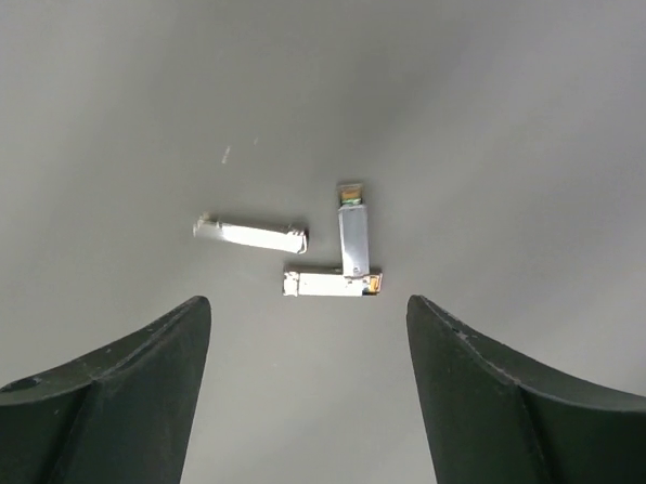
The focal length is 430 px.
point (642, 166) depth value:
0.227m
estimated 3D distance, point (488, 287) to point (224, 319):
0.158m
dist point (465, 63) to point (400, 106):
0.036m
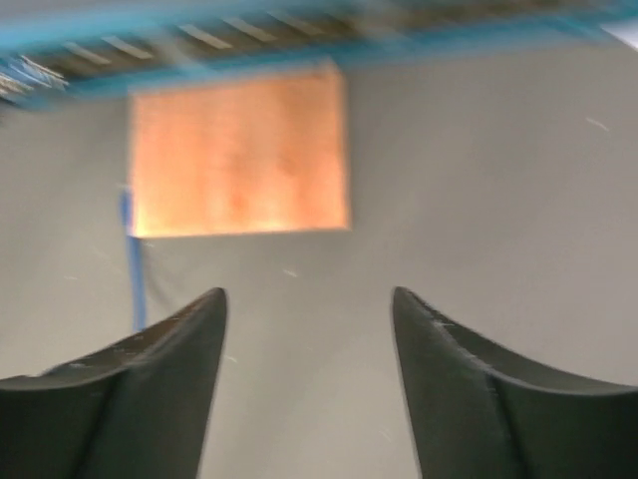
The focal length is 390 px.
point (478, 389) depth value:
0.073m
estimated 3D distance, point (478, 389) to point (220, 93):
0.406m
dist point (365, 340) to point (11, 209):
0.409m
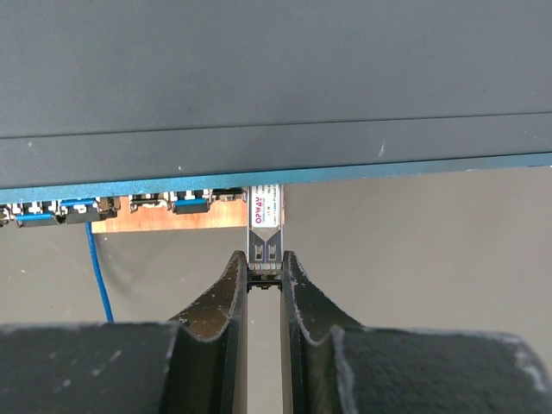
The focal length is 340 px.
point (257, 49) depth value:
0.116m
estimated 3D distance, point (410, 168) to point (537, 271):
0.511m
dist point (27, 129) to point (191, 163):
0.052m
